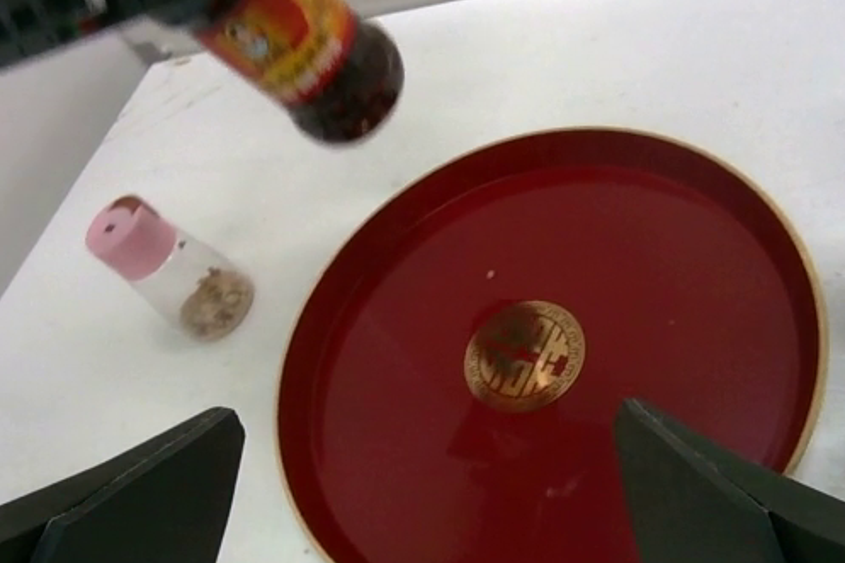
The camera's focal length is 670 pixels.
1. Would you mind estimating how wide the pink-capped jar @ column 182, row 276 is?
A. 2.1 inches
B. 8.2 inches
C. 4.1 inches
A
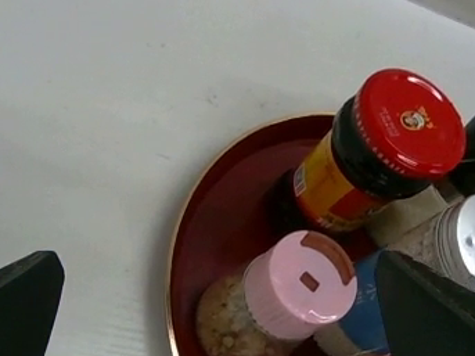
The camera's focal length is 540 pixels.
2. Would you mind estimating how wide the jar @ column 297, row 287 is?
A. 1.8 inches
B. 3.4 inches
A
